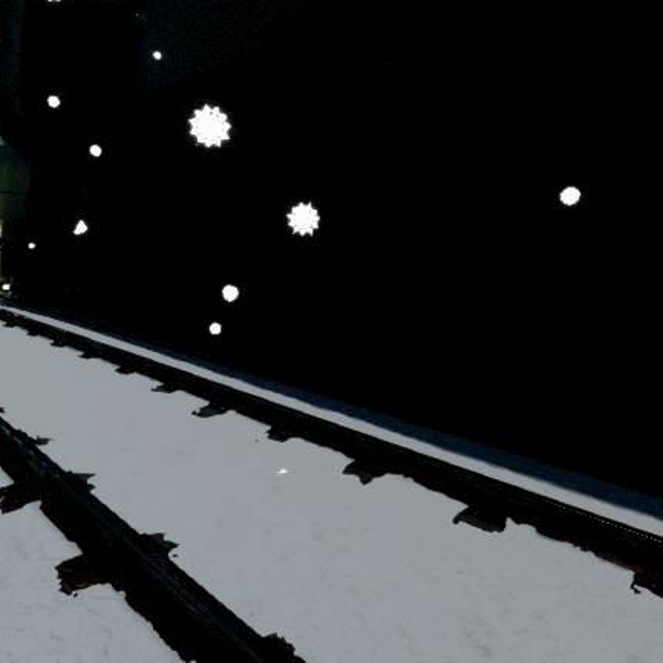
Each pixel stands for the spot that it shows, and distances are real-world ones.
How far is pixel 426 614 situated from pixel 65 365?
5172 millimetres

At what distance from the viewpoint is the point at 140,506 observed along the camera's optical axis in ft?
8.58

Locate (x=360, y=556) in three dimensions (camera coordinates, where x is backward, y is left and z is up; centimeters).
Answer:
(-250, -12, -110)

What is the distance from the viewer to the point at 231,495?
2.94 meters

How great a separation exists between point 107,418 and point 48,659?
103 inches

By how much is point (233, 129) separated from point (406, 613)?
7684mm

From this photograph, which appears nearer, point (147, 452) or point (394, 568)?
point (394, 568)

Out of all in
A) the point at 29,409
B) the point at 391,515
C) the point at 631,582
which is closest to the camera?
the point at 631,582

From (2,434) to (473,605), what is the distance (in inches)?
110

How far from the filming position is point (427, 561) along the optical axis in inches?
102

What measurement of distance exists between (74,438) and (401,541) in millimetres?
2381

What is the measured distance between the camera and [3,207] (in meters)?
15.1

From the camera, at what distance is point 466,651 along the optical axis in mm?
1980

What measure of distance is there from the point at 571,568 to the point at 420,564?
31.1 inches

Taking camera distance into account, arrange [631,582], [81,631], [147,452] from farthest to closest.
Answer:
[147,452]
[631,582]
[81,631]

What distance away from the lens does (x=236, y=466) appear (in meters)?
3.42

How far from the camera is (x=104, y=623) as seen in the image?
1740 mm

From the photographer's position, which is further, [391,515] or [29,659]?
[391,515]

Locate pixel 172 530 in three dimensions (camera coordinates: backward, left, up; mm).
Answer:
(-2441, 820, -1004)

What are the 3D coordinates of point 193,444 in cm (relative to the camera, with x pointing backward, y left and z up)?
(-365, 106, -86)

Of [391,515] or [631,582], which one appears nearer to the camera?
[631,582]

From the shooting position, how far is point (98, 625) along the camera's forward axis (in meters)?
1.73

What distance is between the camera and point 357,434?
12.5ft
